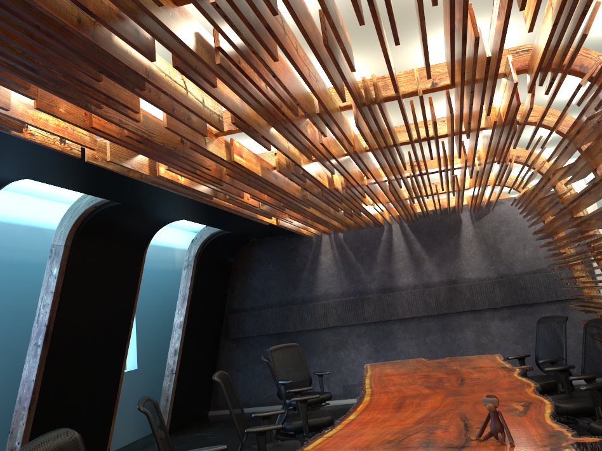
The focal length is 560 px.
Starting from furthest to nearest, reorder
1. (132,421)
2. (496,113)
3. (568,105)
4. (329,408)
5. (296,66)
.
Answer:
1. (329,408)
2. (132,421)
3. (496,113)
4. (568,105)
5. (296,66)

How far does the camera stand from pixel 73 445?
9.95 feet

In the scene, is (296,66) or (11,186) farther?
(11,186)

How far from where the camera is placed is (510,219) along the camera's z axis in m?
9.77

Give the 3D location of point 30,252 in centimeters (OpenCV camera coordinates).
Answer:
(-356, 35, 741)

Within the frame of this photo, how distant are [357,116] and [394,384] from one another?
310 centimetres

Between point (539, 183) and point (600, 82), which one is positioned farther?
point (539, 183)

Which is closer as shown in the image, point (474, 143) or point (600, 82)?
point (600, 82)

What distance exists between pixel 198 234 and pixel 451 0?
7520 mm

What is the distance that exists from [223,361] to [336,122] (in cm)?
782

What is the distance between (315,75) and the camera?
3.39 metres

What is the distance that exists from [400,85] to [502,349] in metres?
6.84

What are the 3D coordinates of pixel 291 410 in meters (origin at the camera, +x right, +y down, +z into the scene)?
(-0.13, 2.34, 7.51)

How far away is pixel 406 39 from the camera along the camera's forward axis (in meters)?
4.19

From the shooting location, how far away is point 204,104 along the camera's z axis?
11.8 ft

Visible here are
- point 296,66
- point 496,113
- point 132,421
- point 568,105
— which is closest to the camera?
point 296,66

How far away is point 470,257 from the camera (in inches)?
389

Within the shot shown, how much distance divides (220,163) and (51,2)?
2625 mm

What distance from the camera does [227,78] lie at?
3031 millimetres

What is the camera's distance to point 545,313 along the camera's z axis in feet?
31.1

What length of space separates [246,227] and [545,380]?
472 centimetres

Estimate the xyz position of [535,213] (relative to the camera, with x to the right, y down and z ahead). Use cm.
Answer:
(309, -17, 742)

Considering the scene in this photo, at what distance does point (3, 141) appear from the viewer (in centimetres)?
385
